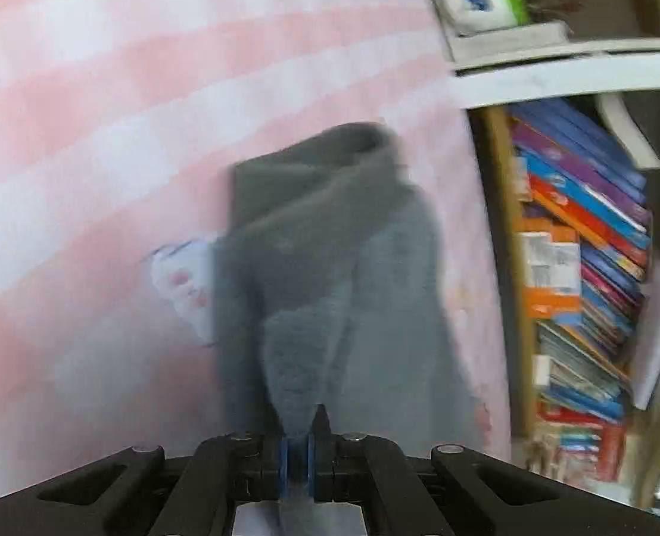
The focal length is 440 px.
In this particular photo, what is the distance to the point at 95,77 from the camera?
111 millimetres

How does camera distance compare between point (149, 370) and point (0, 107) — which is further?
point (149, 370)

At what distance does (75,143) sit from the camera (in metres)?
0.11

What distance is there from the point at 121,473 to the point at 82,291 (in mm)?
53

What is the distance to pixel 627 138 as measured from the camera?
448 millimetres

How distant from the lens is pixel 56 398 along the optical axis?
0.10 metres

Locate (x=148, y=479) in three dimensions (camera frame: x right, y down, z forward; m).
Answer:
(-0.037, 0.042, 0.077)

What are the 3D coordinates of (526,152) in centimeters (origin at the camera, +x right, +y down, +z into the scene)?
(27.1, -16.3, 55.9)

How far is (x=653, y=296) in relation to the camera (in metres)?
0.53

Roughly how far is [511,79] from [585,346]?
0.46 metres

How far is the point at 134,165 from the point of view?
0.12 metres

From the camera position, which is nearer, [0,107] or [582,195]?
[0,107]

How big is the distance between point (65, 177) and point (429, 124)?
12.91 inches

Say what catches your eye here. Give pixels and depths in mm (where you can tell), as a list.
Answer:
- grey fleece garment (333, 267)
- wooden bookshelf (595, 267): 594 mm
- pink checked cloth (5, 136): 88 mm
- white shelf board (601, 76): 392 mm

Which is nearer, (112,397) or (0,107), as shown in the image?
(0,107)

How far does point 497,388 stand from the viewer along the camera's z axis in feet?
1.90

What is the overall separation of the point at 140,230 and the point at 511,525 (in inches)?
4.80

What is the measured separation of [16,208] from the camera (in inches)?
3.60
